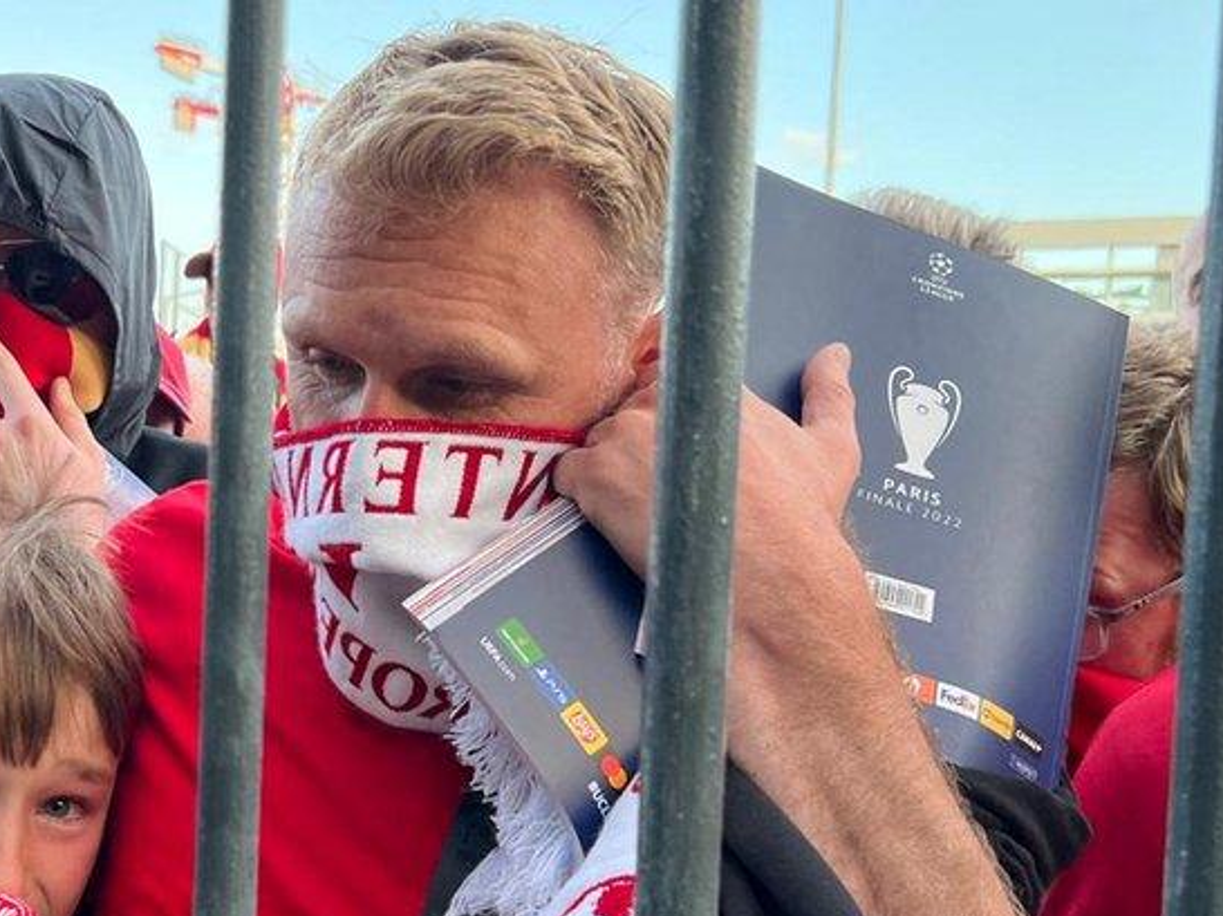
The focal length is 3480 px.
**Say how far the spot at pixel (906,753) is from the red and white scarf at (399,536). Report lengths in metres.**
Approx. 0.26 meters.

**Say how far the spot at pixel (341,789) is from the spot at pixel (1020,489). Report lengths in metres.**
Approx. 0.37 meters.

**Range to the red and white scarf at (399,536)? Report lengths in metres.**
Approx. 1.68 meters.

**What is the depth value of the spot at pixel (906,753)? Report lengths in metres.**
Approx. 1.66 meters.

**Tell me how far into the scene the spot at pixel (341,789) sits, measured from the camera. Report lengths in metres.**
Approx. 1.75 meters.

**Report the depth value at the spot at pixel (355,518). Report lengths in metres.**
Approx. 1.69 meters.

